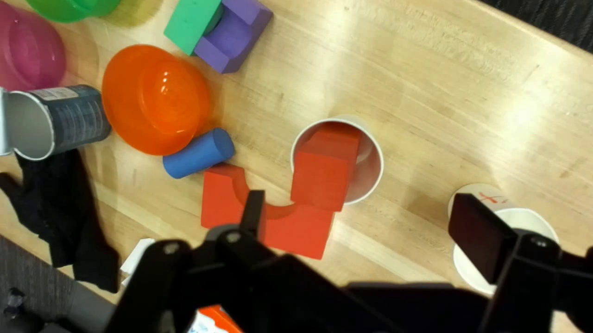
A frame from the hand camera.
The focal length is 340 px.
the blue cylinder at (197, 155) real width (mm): 34
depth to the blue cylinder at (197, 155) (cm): 37.7
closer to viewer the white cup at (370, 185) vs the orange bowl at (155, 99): white cup
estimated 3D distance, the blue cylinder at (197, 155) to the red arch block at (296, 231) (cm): 14.0
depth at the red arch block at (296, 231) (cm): 38.0
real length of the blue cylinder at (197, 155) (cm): 8.2
